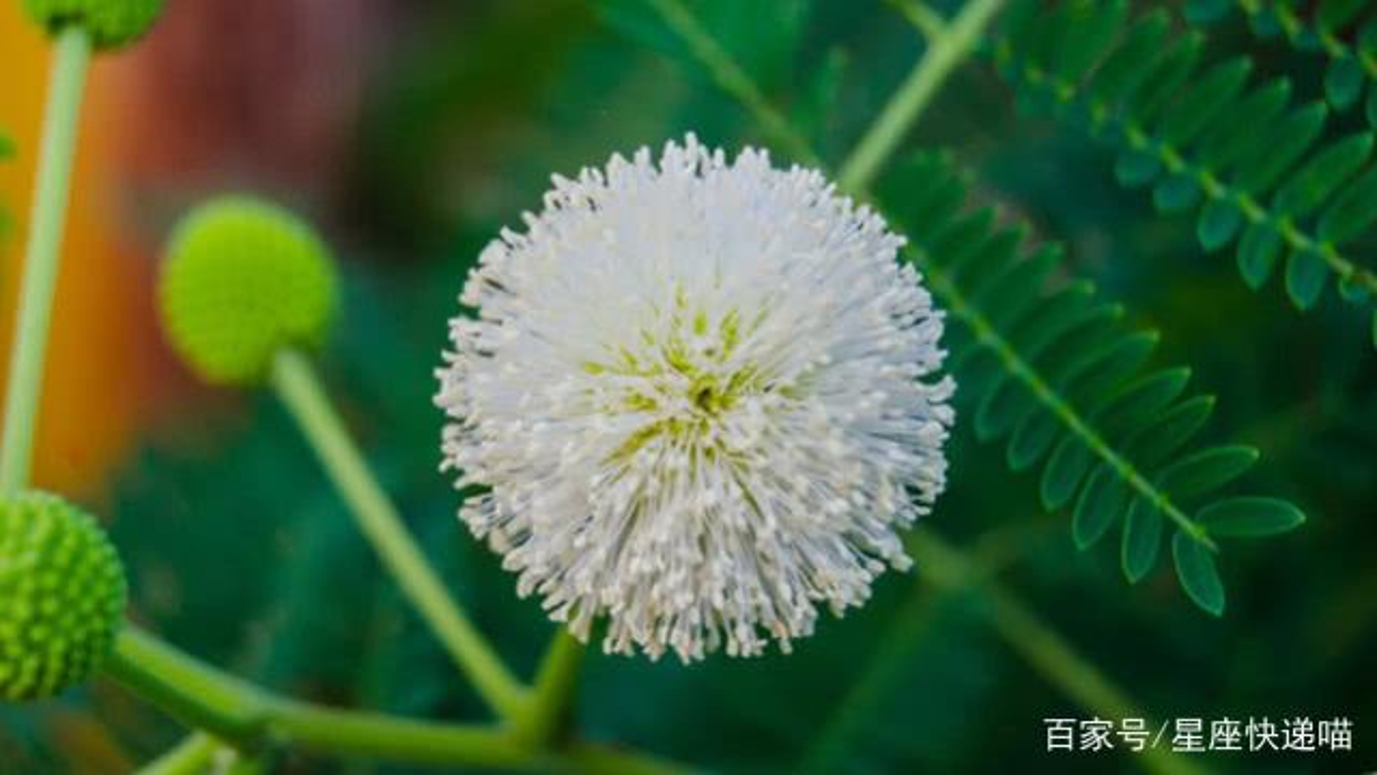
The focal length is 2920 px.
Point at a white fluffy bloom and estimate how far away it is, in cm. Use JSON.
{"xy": [696, 399], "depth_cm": 11.1}
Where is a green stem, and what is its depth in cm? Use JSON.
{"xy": [392, 534], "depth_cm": 13.6}
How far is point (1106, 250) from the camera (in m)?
0.15
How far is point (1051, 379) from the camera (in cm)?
12.0
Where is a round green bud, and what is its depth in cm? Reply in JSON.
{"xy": [244, 289], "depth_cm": 14.4}
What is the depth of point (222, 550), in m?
0.17
